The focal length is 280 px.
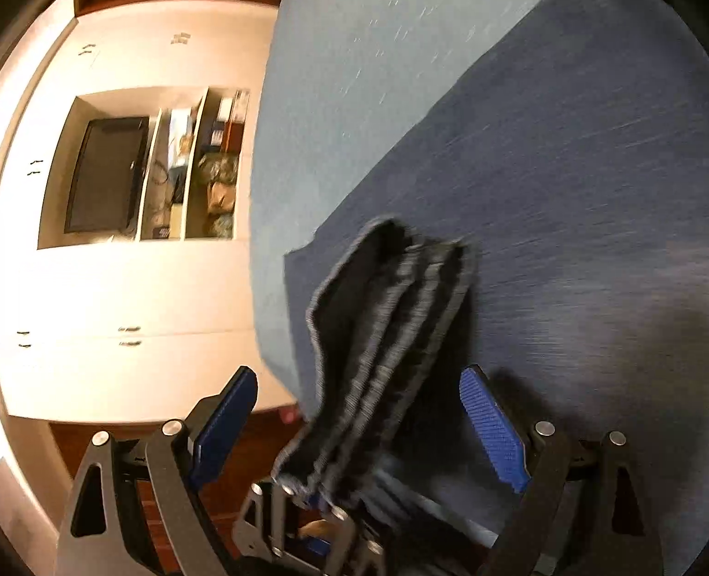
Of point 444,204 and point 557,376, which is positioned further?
point 444,204

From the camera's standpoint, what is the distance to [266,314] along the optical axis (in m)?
0.63

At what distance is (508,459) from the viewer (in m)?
0.07

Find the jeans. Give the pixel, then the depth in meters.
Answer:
(587, 211), 0.101 meters

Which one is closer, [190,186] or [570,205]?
[570,205]

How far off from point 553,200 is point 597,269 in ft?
0.14

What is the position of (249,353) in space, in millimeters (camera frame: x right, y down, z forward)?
(-595, 371, 1497)

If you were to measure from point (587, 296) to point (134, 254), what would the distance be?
1.65m

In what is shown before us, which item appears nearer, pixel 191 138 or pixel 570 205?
pixel 570 205

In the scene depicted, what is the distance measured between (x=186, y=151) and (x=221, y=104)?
1.239 feet

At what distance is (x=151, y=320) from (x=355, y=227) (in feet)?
4.72

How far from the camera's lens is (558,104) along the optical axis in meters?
0.10

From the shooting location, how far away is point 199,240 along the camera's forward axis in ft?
4.37

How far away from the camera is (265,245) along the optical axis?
0.60 m

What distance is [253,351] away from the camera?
4.947 feet

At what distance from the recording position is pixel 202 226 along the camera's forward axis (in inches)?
53.98

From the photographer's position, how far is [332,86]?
1.055 ft

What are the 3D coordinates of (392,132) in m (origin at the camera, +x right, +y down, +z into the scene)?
(0.034, -0.143, 0.230)
